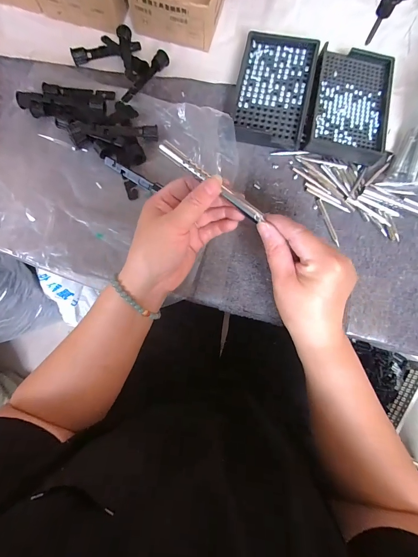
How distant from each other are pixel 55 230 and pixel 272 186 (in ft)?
0.850

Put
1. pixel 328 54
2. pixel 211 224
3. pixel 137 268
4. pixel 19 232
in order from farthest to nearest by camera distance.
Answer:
pixel 328 54 > pixel 19 232 > pixel 211 224 > pixel 137 268

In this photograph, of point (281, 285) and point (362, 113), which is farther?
point (362, 113)

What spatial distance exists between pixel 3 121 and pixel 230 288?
334mm

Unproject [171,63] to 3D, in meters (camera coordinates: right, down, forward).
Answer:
(-0.048, -0.276, 0.359)

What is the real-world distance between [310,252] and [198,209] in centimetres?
9.9

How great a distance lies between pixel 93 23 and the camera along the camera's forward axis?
1.176 ft

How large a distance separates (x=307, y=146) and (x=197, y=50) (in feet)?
0.654

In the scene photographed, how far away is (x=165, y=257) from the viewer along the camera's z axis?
9.39 inches

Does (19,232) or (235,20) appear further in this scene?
(235,20)

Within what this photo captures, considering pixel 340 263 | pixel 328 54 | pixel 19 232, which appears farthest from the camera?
pixel 328 54

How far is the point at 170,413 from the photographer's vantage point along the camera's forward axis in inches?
18.29

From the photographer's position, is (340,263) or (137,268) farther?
(137,268)

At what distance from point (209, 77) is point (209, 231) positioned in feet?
0.757

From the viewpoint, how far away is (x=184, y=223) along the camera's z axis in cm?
23.6

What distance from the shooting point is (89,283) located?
0.324 metres

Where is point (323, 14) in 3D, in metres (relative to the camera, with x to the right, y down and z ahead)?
(0.155, -0.356, 0.377)

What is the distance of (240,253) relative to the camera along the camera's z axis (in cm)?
32.9

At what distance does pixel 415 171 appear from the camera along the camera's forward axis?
335mm

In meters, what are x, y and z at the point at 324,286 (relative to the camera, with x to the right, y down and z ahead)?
(0.091, 0.006, 0.221)

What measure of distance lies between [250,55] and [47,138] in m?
0.271

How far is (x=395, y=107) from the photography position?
1.186 ft

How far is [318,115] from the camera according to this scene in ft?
1.094
